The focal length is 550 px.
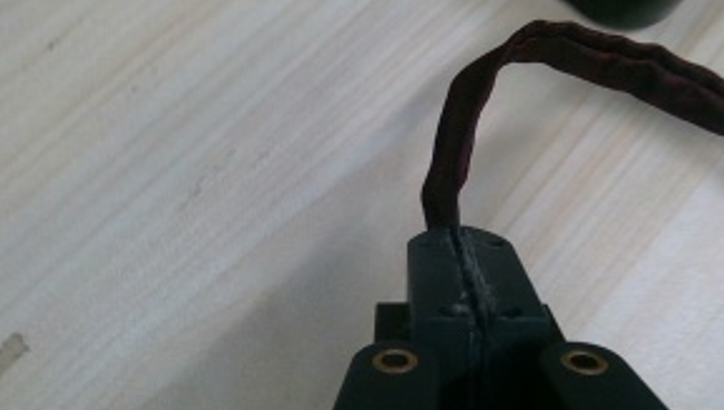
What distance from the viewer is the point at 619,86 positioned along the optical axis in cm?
14.8

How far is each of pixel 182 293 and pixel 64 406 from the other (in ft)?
0.124

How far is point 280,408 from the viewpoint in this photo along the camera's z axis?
13.2 cm

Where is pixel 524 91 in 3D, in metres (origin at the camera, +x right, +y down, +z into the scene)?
(0.045, -0.031, 0.149)

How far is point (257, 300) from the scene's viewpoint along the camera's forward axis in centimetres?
13.8

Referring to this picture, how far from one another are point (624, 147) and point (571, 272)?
0.039 m

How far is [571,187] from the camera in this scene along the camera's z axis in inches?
5.61

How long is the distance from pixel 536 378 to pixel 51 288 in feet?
0.400

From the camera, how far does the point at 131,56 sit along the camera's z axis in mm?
156

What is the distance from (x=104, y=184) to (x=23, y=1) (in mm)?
58

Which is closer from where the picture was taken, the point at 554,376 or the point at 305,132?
the point at 554,376

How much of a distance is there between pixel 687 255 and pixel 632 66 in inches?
2.09

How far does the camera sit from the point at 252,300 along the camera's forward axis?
13.8 centimetres

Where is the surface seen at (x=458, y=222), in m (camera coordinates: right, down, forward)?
(0.024, 0.004, 0.131)

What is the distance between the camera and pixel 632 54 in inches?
5.77

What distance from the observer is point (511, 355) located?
3.10 inches

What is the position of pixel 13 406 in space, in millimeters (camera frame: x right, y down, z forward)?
(-83, 48, 134)

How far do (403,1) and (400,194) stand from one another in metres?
0.057

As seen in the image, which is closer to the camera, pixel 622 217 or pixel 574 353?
pixel 574 353

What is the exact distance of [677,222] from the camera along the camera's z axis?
139mm
